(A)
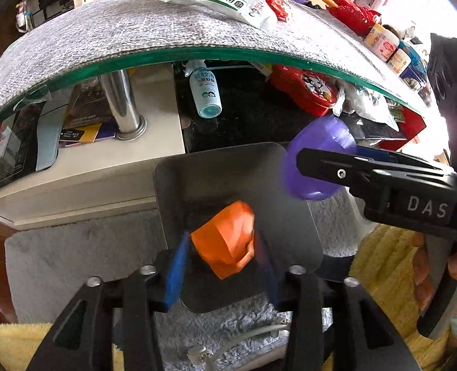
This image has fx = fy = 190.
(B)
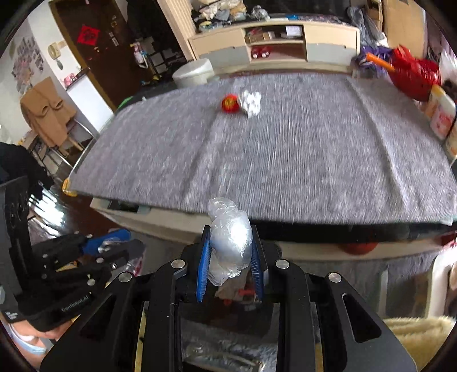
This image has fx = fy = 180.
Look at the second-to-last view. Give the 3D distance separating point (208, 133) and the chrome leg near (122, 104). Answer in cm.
13.5 cm
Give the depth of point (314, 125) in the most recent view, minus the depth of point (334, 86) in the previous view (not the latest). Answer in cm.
-9.6 cm
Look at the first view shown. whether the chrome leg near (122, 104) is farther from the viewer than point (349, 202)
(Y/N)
N
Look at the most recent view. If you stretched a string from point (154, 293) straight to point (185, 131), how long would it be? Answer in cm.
33.2 cm
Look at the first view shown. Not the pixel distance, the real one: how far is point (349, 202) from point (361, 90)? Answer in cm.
38.0 cm
